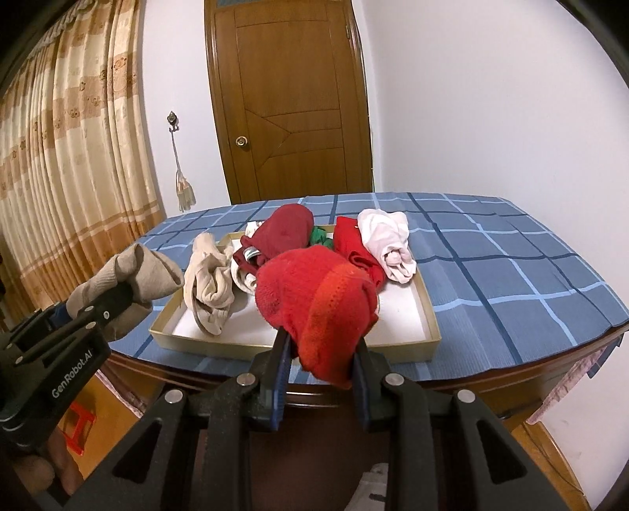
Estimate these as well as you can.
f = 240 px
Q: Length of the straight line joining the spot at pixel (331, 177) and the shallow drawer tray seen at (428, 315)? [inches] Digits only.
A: 53.7
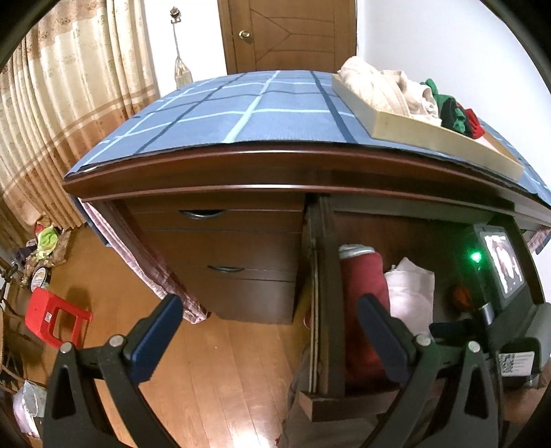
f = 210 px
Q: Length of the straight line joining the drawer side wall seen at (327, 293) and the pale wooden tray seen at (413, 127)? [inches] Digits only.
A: 7.1
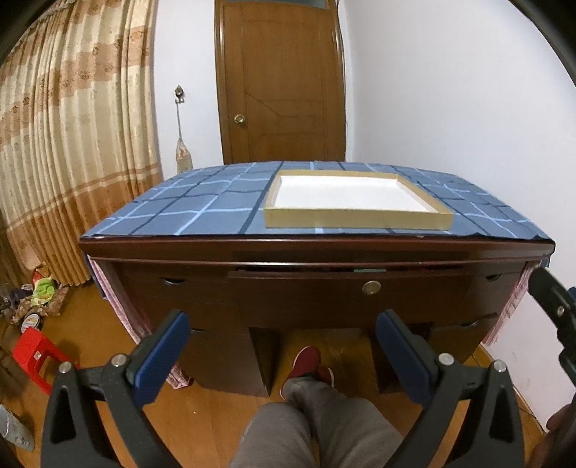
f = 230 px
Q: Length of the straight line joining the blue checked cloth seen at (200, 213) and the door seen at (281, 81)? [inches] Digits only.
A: 56.1
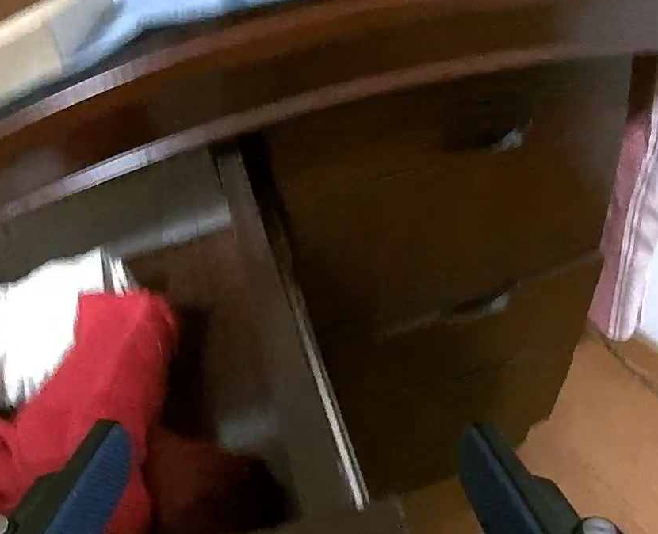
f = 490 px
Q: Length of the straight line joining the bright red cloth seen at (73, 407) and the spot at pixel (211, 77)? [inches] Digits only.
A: 6.1
